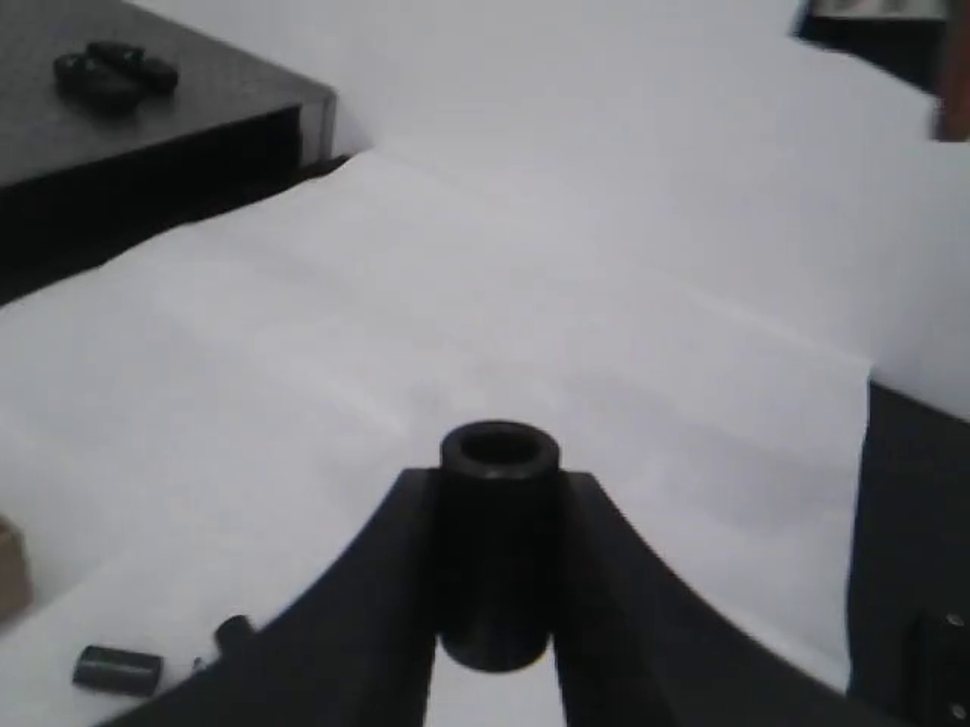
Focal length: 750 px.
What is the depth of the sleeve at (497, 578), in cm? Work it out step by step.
Real span ≈ 3.6 cm
Opposite edges: (497, 421), (497, 671)
Span in pixels = 671 − 421 = 250 px
Distance = focal length × real span ÷ span in pixels = 750 × 3.6 ÷ 250 = 10.8 cm
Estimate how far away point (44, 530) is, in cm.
40.5
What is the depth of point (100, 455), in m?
0.443
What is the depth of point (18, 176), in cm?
52.7
